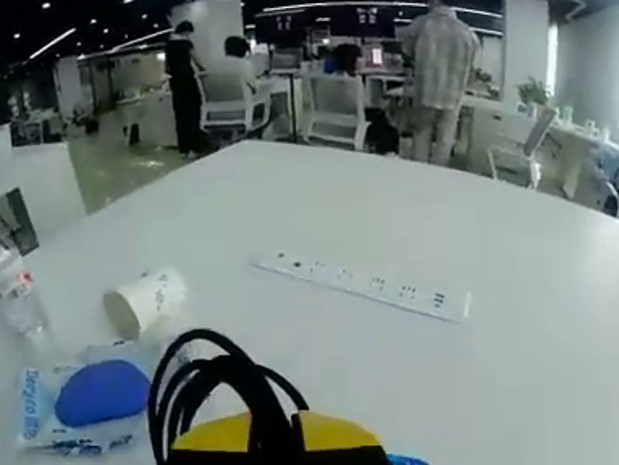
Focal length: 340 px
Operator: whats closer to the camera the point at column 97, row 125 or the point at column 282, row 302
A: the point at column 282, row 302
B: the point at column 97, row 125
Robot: A: the point at column 282, row 302
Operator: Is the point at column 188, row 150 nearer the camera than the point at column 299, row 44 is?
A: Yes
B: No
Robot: B: No
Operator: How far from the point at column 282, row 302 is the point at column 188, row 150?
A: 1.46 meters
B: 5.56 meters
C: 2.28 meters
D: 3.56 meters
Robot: D: 3.56 meters
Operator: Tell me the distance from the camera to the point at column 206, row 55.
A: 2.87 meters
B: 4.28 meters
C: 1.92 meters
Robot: A: 2.87 meters
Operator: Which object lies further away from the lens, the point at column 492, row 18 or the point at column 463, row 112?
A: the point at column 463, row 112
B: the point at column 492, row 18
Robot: B: the point at column 492, row 18
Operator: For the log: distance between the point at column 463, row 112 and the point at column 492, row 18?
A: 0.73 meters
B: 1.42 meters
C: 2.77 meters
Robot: C: 2.77 meters
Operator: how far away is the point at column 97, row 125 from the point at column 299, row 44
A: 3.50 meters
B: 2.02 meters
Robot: A: 3.50 meters
